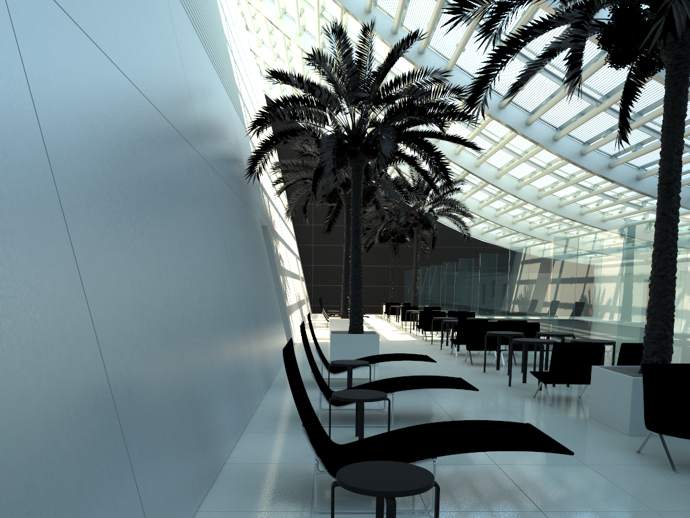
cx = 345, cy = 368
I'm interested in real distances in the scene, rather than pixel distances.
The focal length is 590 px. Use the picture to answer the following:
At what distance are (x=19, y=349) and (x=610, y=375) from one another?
6.33 meters

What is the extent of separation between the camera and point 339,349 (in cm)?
1194

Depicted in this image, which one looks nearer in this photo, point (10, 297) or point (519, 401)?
point (10, 297)

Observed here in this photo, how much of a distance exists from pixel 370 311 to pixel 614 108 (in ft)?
75.4

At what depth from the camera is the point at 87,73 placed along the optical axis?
3.75 m

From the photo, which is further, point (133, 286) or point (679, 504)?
point (679, 504)

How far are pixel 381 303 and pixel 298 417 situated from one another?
1194 inches

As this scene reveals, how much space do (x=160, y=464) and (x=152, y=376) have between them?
0.58m

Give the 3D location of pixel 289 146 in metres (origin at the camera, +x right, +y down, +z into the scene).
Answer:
(-3.36, -13.43, 35.52)

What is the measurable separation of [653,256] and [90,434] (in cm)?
646

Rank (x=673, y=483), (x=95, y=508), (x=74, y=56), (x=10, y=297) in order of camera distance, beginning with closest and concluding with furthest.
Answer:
(x=10, y=297)
(x=95, y=508)
(x=74, y=56)
(x=673, y=483)

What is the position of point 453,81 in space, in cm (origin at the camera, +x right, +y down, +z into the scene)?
(323, -852, 1745)

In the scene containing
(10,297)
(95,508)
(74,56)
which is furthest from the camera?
(74,56)

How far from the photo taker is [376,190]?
58.3 ft

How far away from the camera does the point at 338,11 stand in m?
18.4

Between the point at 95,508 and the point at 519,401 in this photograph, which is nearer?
the point at 95,508

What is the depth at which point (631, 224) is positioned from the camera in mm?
8941

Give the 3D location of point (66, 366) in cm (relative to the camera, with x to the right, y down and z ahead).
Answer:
(-125, -1, 263)

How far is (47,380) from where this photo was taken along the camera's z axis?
243 centimetres

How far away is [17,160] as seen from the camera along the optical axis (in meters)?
2.58

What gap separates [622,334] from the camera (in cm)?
917

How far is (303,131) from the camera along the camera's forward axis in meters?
11.7

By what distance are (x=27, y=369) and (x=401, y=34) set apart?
59.4ft
